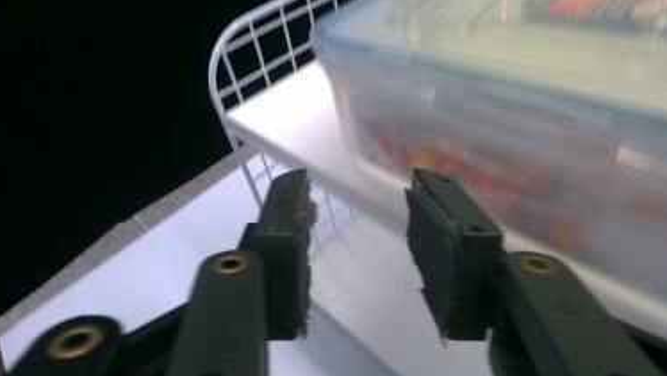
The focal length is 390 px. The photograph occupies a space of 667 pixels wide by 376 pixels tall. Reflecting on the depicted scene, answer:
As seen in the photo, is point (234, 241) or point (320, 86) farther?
point (234, 241)

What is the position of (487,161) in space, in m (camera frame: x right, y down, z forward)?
(0.052, -0.009, 0.131)

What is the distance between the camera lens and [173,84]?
2.830 ft

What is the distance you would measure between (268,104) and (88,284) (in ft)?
1.113

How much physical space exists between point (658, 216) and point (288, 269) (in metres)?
0.098

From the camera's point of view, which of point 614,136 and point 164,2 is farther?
point 164,2

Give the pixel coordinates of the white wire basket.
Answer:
[254, 38]

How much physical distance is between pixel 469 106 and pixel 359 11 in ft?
0.240

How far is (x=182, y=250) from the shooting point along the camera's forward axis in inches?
17.59

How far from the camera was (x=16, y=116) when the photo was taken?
704 millimetres

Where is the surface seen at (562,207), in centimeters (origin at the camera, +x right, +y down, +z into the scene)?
(7.2, 0.6, 12.2)

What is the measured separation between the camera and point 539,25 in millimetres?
131

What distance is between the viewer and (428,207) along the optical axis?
0.297ft

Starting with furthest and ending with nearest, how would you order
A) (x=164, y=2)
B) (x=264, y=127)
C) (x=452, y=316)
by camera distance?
(x=164, y=2) → (x=264, y=127) → (x=452, y=316)

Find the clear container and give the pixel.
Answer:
(555, 118)

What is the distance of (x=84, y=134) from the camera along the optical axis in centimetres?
78.5

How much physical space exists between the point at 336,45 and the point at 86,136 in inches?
32.32

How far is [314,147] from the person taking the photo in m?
0.213

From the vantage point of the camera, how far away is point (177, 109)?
34.89 inches
